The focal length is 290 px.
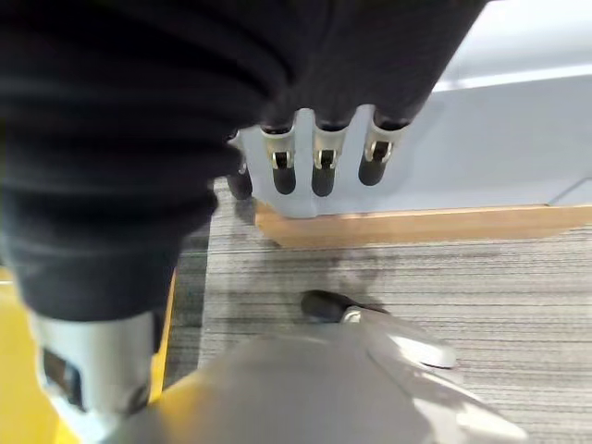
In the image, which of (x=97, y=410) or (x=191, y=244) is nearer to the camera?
(x=97, y=410)

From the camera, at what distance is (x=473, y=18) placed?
6.4cm

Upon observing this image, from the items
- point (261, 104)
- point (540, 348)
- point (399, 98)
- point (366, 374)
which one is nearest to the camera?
point (261, 104)

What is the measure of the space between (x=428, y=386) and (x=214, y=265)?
55.9 cm

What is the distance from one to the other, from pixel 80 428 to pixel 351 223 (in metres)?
0.455

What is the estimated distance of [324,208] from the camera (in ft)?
1.402

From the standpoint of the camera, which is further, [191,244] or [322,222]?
[191,244]

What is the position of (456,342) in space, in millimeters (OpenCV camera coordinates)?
(309, 189, 519)

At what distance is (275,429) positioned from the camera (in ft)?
0.312

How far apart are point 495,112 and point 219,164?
209 mm

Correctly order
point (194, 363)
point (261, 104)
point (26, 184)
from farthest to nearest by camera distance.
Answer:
point (194, 363), point (261, 104), point (26, 184)

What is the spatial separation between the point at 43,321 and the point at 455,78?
0.207 metres

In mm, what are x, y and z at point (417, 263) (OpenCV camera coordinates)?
(262, 52, 565)

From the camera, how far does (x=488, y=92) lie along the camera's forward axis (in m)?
0.173

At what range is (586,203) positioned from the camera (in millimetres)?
364

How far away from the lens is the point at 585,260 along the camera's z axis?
0.494 metres

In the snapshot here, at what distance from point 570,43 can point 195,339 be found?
69.1cm

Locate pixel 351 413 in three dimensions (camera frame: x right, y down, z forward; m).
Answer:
(0.028, 0.072, 0.119)

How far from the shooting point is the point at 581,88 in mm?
162

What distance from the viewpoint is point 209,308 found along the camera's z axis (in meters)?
0.657

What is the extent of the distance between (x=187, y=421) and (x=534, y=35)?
0.690 ft

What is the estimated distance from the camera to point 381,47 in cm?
6.8
